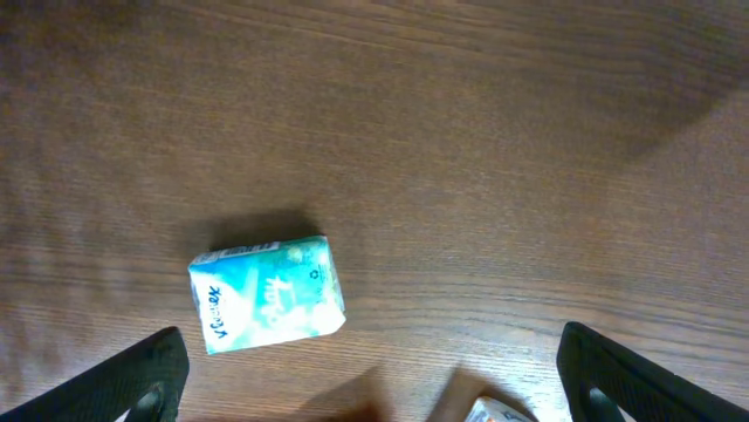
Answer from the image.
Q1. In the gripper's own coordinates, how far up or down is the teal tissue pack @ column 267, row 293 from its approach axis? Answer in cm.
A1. Down: 5.4 cm

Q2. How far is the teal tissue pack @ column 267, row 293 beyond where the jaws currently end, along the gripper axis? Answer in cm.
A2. Around 8.9 cm

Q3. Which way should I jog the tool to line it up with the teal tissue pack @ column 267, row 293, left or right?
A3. Left

